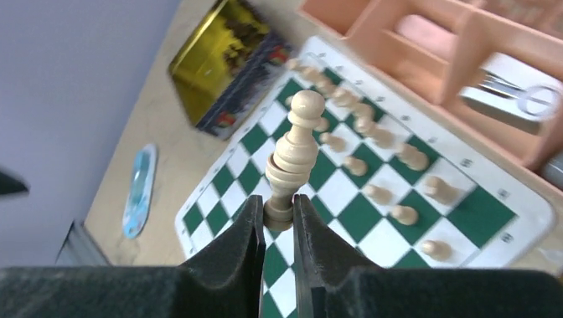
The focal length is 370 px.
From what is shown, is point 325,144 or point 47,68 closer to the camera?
point 325,144

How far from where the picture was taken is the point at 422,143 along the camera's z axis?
1.074 feet

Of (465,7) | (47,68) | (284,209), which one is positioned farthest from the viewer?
(47,68)

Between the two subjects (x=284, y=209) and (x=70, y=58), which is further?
(x=70, y=58)

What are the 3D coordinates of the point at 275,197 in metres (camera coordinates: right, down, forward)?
(-0.002, 0.015, 0.139)

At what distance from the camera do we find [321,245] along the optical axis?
90mm

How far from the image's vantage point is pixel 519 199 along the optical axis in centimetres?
26.4

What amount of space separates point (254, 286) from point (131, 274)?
2.33 inches

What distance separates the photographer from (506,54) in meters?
0.257

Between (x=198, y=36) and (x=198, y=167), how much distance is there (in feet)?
0.676

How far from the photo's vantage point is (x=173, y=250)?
0.524 meters

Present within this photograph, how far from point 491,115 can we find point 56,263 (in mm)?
852

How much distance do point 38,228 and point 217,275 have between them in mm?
828

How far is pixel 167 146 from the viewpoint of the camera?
62.4cm

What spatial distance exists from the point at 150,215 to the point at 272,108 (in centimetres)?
28.2

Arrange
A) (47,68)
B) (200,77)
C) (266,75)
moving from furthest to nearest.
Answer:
(47,68) → (200,77) → (266,75)

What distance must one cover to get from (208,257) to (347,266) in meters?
0.031

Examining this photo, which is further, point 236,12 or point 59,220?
point 59,220

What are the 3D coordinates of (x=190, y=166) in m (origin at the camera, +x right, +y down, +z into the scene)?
(-0.139, 0.011, 0.558)

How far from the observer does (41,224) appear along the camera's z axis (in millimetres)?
734

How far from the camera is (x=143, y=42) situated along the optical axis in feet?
2.548

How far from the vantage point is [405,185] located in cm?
32.5

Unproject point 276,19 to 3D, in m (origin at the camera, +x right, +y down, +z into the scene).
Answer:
(-0.007, -0.202, 0.529)
